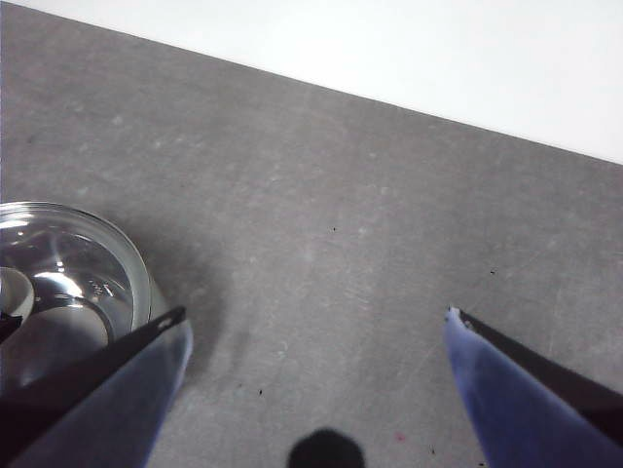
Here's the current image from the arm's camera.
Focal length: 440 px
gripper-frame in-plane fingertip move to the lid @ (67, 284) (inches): 10.5 to the left, 5.9 down
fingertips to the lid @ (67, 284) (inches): 17.0
